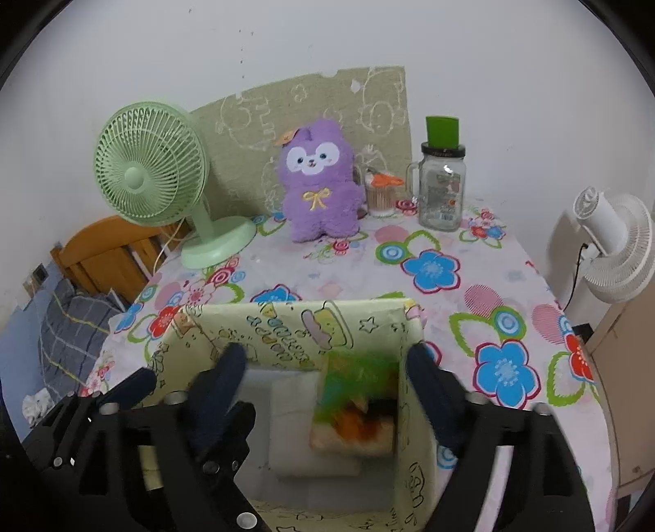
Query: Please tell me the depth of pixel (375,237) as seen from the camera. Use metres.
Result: Close to 0.401 m.
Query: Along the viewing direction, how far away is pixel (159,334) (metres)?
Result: 0.317 m from the camera.
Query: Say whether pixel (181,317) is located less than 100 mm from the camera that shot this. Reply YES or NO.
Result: NO
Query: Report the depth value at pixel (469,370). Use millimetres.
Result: Looks like 205 mm.
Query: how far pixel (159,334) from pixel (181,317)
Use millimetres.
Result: Close to 186 mm.
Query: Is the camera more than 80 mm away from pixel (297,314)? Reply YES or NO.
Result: YES
